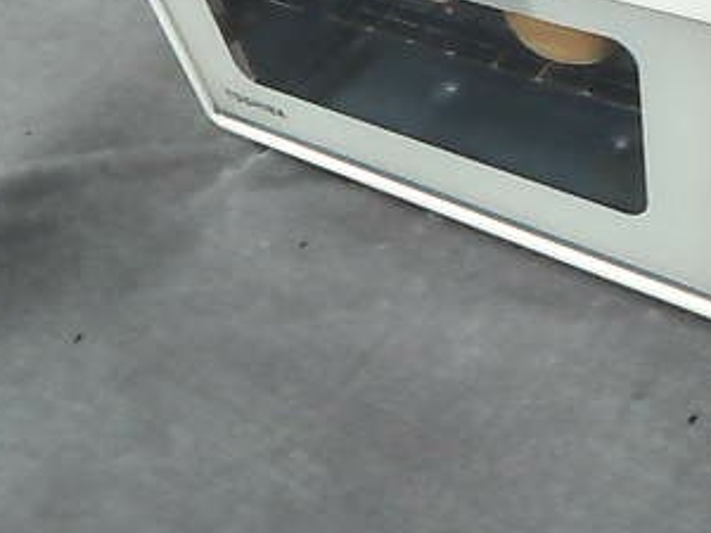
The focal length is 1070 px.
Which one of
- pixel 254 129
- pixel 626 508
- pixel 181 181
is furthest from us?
pixel 181 181

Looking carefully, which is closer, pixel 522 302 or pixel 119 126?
pixel 522 302

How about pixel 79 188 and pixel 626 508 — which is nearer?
pixel 626 508

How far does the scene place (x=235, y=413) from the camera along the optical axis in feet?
1.599

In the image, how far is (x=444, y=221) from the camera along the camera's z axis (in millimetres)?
533

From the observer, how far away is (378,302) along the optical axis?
51.0 cm

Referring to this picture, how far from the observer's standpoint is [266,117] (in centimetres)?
54.5

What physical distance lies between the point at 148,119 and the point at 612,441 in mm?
347

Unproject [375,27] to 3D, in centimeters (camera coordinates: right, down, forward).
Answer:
(0.9, -10.5, 47.4)

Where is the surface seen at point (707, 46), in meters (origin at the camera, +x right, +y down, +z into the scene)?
(0.108, -0.067, 0.327)

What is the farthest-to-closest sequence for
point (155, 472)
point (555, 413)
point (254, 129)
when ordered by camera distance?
point (254, 129) → point (155, 472) → point (555, 413)

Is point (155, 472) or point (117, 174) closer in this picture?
point (155, 472)

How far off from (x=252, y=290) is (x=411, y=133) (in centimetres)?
11.7

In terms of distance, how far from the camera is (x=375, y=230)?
0.538 metres

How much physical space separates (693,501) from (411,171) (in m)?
0.195

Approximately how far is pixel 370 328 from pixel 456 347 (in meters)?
0.044

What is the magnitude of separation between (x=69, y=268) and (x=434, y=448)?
0.774 ft

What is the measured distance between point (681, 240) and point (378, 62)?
0.159 metres

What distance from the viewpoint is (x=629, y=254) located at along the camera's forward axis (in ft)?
1.432

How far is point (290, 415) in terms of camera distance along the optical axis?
0.479 meters

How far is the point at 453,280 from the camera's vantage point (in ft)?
1.660

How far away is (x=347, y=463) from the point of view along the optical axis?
45.6 centimetres

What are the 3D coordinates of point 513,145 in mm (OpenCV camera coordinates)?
(64, -49, 436)
